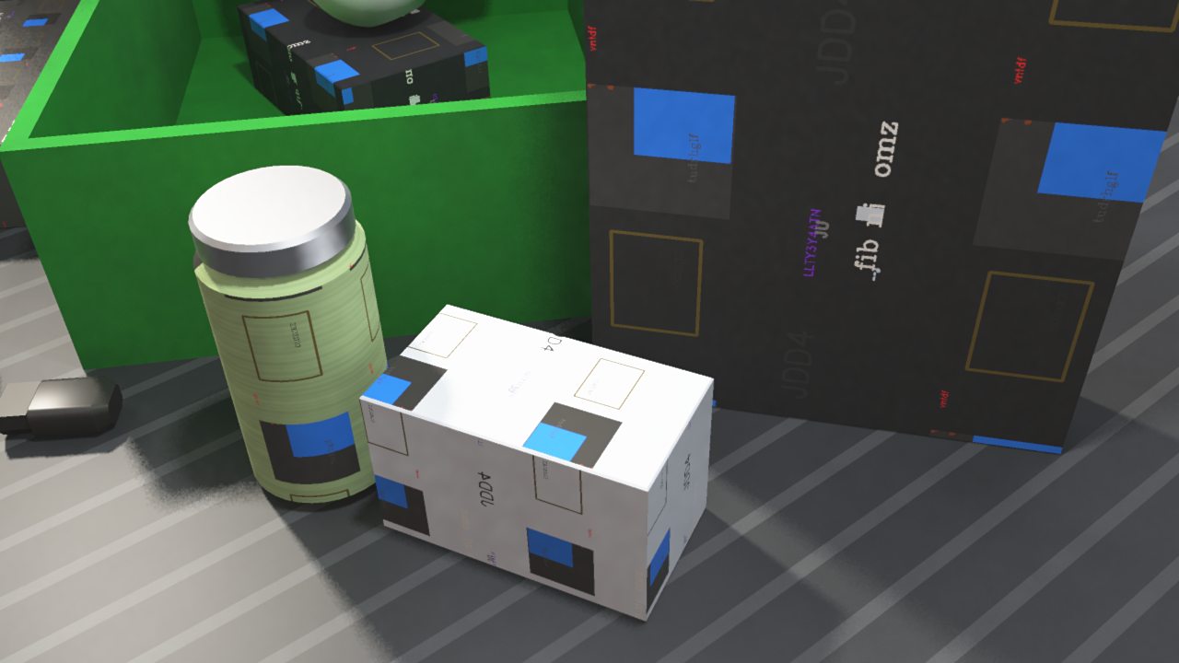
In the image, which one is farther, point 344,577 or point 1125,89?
point 344,577

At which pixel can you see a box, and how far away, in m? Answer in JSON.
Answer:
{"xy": [542, 456], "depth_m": 0.391}

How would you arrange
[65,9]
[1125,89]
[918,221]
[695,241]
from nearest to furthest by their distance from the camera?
[1125,89]
[918,221]
[695,241]
[65,9]

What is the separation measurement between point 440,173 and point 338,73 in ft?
0.610

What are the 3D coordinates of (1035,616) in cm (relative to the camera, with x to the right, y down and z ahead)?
(16.7, 10.7, 41.8)

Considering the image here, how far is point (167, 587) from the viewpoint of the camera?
0.439 metres

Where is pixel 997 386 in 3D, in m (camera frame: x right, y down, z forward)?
(0.171, 0.023, 0.470)

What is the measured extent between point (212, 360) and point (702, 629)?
11.01 inches

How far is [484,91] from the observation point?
2.296ft

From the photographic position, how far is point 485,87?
69.9 cm

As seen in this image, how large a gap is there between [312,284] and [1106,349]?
1.233ft

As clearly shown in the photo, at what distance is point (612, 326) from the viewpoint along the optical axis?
49.8 cm

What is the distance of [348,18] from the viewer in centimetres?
68.2

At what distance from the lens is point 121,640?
419 millimetres

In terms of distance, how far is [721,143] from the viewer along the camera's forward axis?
16.94 inches

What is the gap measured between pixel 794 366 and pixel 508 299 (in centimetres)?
15.0

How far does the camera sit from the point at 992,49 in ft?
1.262
